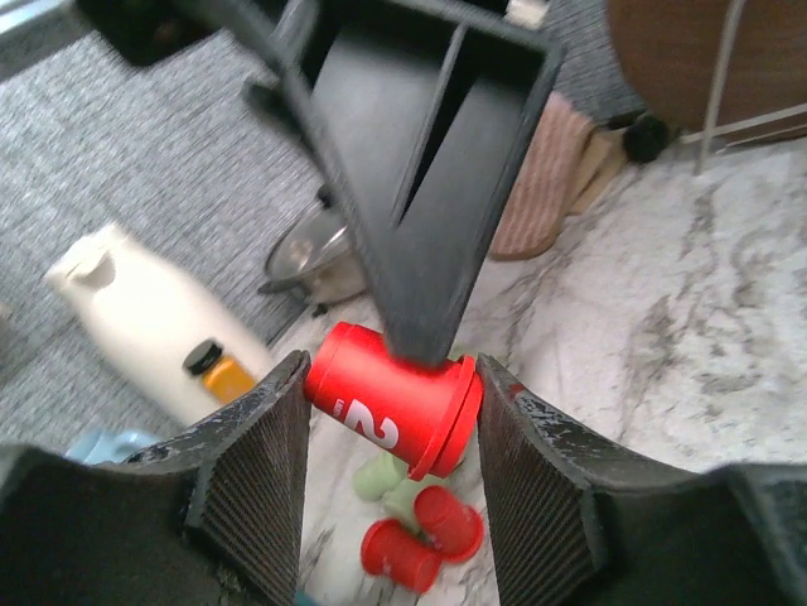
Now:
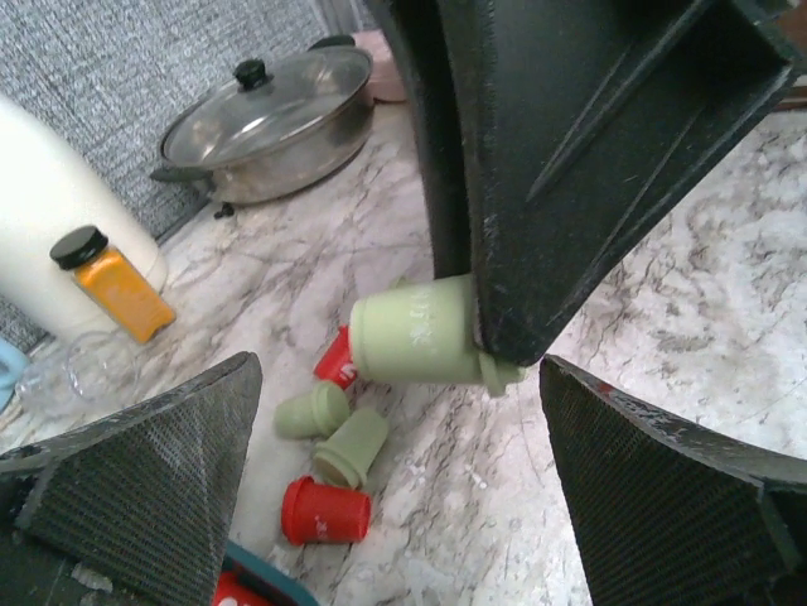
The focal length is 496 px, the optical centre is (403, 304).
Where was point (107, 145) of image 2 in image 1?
[227, 271]
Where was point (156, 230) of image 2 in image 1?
[269, 334]
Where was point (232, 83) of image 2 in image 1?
[317, 204]
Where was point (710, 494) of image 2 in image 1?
on the gripper
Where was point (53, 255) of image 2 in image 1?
[186, 365]
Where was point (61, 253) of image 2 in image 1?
[191, 362]
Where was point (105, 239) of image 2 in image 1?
[220, 348]
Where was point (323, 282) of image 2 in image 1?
hidden
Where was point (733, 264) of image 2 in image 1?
[781, 296]
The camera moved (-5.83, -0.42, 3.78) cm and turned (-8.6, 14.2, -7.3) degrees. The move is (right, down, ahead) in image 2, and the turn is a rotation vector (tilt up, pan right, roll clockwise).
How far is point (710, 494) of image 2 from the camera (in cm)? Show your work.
Same point in image 1: it moves with the camera, so can't triangulate
Depth ≈ 6.7 cm
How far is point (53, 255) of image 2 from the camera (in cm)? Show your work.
Same point in image 1: (186, 365)
Lens distortion: small
Corrected for the turn = (186, 365) rotated by (8.6, -14.2, 7.3) degrees = (17, 253)
Disparity in x = 17 − 53 = -36 px
Pixels from centre = 17 − 403 = -386 px
Depth = (focal length × move right − pixels from centre × move ahead) / disparity = (496 × (-5.83) − (-386) × 3.78) / (-36) = (-2891.68 − (-1459.08)) / (-36) = -1432.6 / (-36) = 39.8 cm
